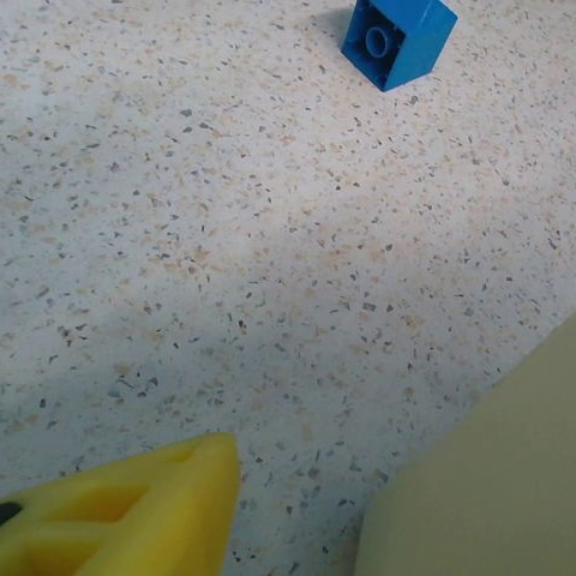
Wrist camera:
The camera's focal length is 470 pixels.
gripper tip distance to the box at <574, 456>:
4.3 cm
